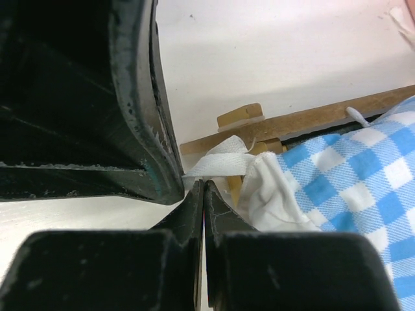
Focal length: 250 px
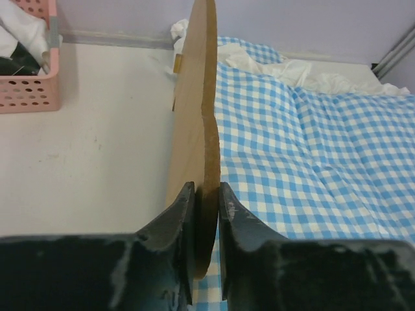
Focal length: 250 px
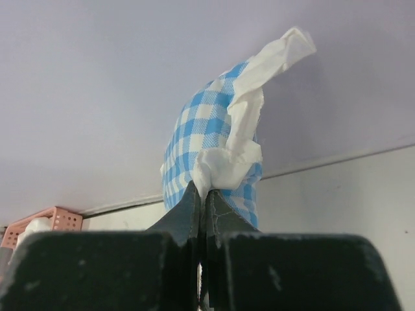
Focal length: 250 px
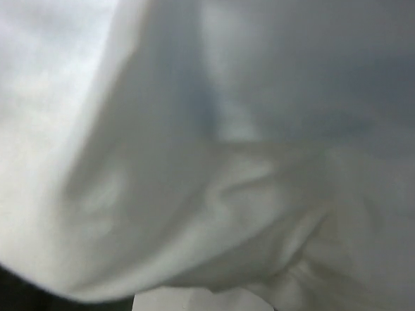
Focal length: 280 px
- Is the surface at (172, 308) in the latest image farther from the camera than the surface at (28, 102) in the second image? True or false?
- false
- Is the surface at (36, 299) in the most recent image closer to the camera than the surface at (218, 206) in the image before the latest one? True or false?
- true
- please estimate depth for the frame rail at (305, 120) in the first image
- 11.9 cm
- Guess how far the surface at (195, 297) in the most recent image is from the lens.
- 19.0 cm
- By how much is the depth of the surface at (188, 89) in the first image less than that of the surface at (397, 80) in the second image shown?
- 54.3 cm
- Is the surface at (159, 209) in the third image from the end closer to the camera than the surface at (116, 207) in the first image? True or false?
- false
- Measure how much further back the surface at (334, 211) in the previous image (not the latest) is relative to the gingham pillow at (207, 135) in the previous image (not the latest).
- 20.3 cm
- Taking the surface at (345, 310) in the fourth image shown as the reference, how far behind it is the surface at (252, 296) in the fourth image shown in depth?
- 12.6 cm
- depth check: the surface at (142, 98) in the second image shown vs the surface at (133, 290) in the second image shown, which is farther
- the surface at (142, 98) in the second image shown
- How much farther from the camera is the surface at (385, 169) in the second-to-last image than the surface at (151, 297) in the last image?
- 12.8 cm
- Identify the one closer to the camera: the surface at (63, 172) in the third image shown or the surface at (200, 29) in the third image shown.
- the surface at (200, 29) in the third image shown
